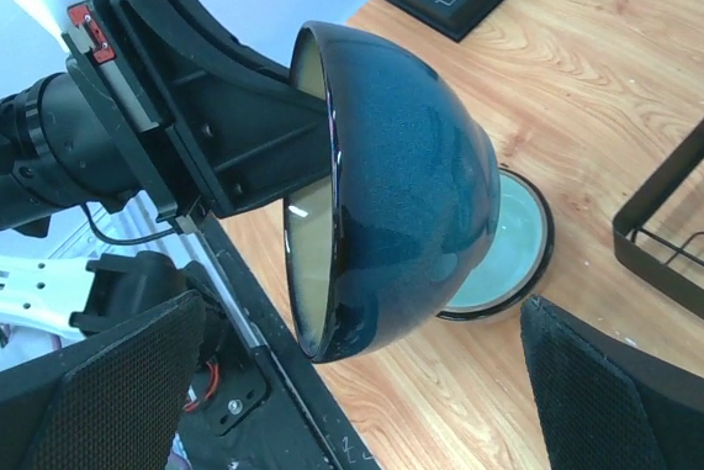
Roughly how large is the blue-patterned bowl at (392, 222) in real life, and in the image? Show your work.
True span ≈ 9.6 cm
Edge pixels: (385, 345), (399, 47)
Span in the image = √((399 - 385)² + (345 - 47)²) = 298 px
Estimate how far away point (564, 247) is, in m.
0.445
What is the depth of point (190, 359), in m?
0.140
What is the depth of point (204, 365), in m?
0.528
